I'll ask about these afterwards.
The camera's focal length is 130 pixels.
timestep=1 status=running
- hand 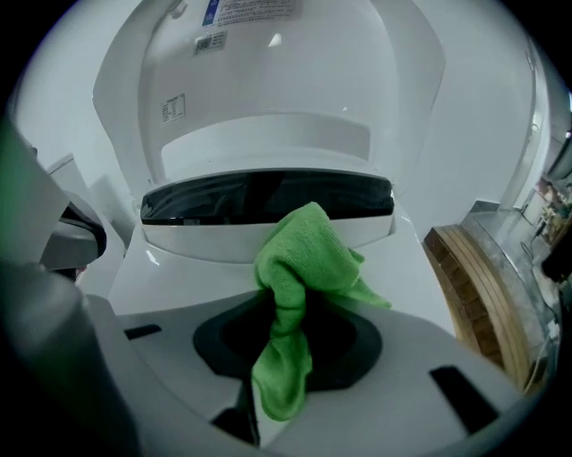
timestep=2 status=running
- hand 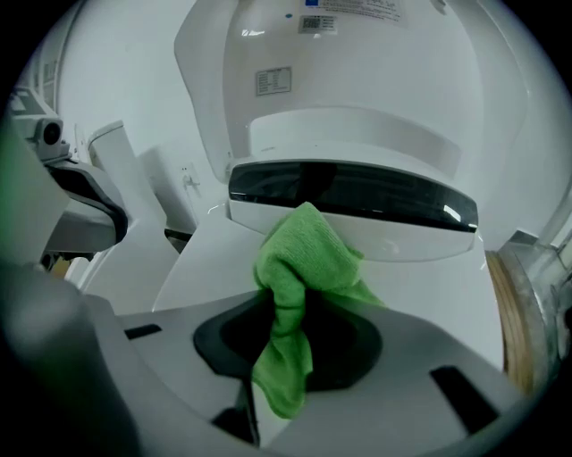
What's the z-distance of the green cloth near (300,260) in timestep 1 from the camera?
85 millimetres.
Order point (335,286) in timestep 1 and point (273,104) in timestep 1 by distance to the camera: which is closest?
Point (335,286) in timestep 1.
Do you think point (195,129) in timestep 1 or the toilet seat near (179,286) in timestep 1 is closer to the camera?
The toilet seat near (179,286) in timestep 1.
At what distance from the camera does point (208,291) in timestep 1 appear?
108 millimetres.
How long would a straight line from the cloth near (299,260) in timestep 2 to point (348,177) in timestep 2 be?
77 millimetres.
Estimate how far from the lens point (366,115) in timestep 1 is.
126 millimetres.
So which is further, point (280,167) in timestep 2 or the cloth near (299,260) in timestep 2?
Point (280,167) in timestep 2.
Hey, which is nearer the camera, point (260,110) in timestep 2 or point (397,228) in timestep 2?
Point (397,228) in timestep 2.
